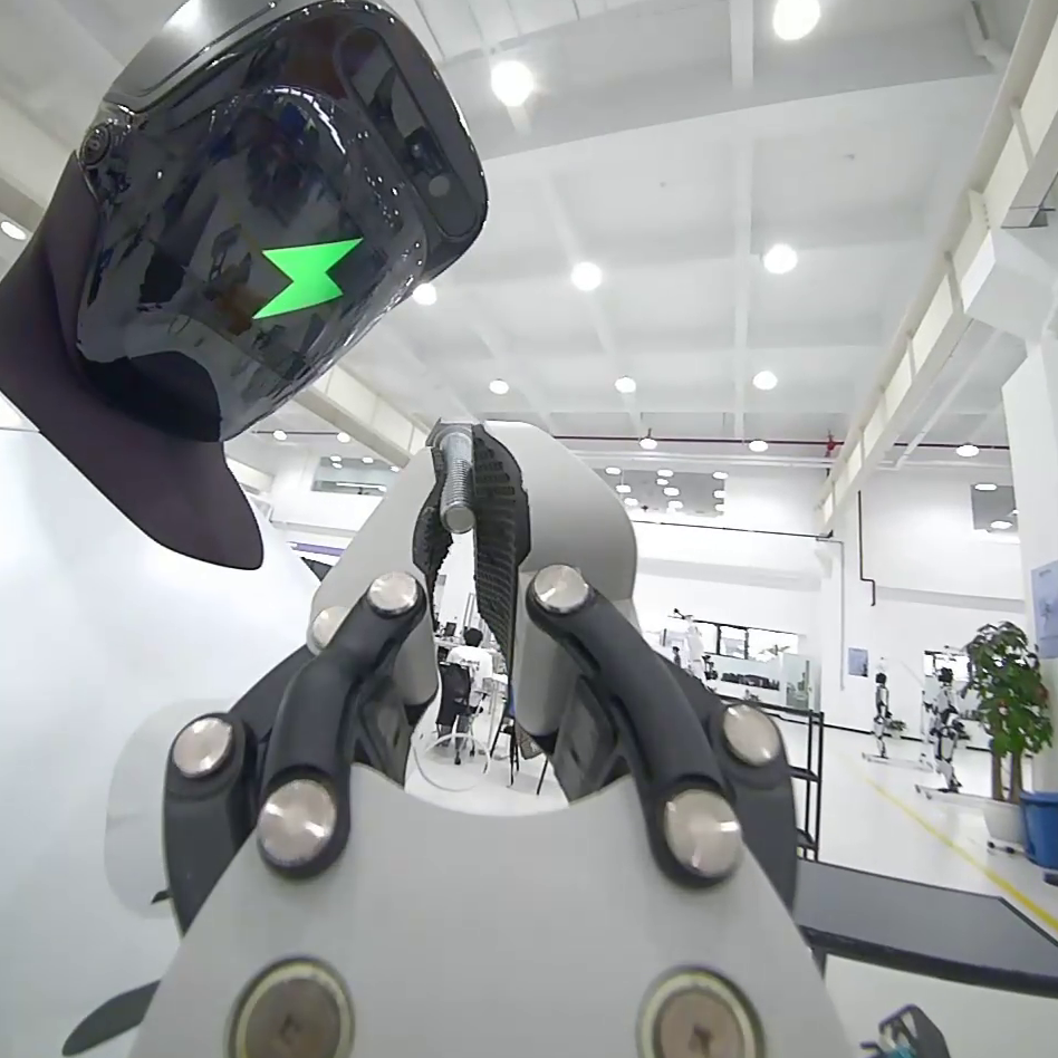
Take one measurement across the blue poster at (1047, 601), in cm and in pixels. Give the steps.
True size ≈ 77.4 cm
Edge pixels: (1045, 564), (1052, 658)
Apparent size = √((1052 − 1045)² + (658 − 564)²) = 94 px
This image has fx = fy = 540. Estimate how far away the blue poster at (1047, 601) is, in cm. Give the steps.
Depth = focal length × true size / apparent size = 540 × 77.4 / 94 = 444.6 cm
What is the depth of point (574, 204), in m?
5.314
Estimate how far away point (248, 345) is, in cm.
26.9
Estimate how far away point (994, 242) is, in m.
4.314
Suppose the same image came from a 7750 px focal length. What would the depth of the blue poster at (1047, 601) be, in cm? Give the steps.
Depth = focal length × true size / apparent size = 7750 × 77.4 / 94 = 6381.4 cm
